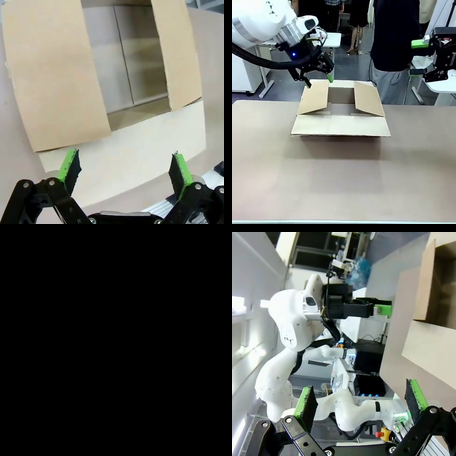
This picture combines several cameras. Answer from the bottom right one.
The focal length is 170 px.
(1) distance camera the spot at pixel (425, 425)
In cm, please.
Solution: 8.1
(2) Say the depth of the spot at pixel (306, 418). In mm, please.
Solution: 114
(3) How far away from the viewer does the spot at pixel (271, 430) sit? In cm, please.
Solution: 9.1
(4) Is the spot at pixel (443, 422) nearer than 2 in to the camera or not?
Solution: no
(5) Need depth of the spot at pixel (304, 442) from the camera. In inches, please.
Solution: 3.1
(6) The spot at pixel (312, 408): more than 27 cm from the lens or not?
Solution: no
